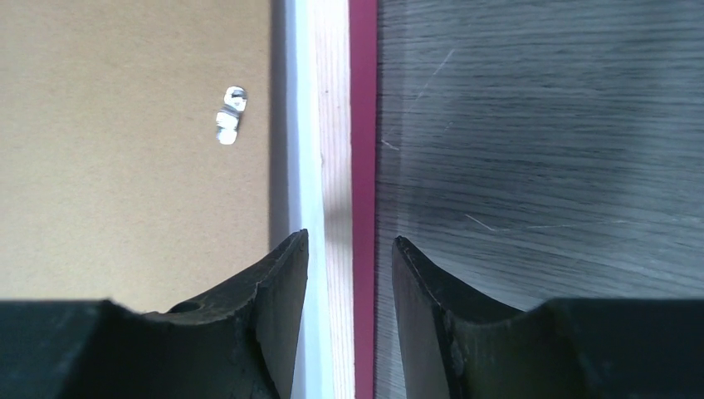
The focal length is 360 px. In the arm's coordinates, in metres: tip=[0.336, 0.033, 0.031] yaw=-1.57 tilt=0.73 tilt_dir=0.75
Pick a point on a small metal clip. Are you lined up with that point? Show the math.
Small metal clip: pixel (228, 116)
Going straight down, the gripper lands at: (353, 236)
Gap right in the image ≈ -0.077 m
Gap up in the image ≈ 0.043 m
Image right, in the arm's axes = (cos(yaw), sin(yaw)) = (cos(-1.57), sin(-1.57)) = (0.001, -1.000)
Image up, in the arm's axes = (-sin(yaw), cos(yaw)) = (1.000, 0.001)
Move = gap right × image right + gap up × image up = -0.077 × (0.001, -1.000) + 0.043 × (1.000, 0.001) = (0.043, 0.077) m
Target = tip + move = (0.336, 0.033) + (0.043, 0.077) = (0.379, 0.110) m
Distance to move = √(0.043² + 0.077²) = 0.088 m
Lined up (within 0.02 m)? 0.088 ≥ 0.02, so no
